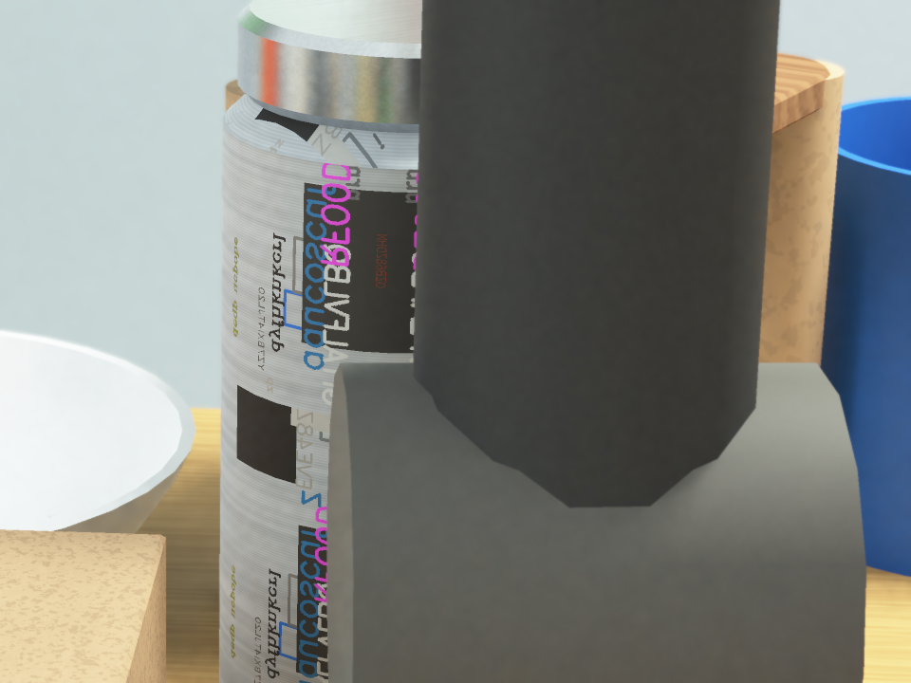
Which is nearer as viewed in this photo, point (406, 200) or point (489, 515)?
point (489, 515)

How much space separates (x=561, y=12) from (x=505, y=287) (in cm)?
3.6

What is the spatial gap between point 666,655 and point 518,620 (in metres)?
0.020

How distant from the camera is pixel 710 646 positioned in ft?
1.146

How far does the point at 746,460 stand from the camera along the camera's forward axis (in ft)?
1.164

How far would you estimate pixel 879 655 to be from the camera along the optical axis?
1.932ft

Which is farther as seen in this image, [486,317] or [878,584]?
[878,584]

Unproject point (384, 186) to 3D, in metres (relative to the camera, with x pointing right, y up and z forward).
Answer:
(-0.012, 0.025, 0.448)

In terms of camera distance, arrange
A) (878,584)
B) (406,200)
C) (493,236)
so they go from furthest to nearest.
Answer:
(878,584)
(406,200)
(493,236)

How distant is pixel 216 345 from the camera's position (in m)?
2.752

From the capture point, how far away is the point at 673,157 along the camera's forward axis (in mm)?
339

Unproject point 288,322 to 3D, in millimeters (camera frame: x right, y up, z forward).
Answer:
(-28, 3, 462)

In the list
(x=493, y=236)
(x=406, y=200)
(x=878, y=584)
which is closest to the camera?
(x=493, y=236)

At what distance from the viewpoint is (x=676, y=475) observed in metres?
0.352

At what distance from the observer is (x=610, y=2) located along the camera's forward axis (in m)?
0.332

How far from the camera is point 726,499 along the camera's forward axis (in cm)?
35.2

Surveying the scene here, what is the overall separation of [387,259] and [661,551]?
0.385 ft

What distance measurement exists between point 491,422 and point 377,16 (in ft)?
0.435

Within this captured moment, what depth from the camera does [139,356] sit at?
271.4cm

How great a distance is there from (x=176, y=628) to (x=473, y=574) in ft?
0.837

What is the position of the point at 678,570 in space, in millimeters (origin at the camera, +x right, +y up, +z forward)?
(28, -29, 348)

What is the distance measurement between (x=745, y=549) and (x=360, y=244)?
123mm
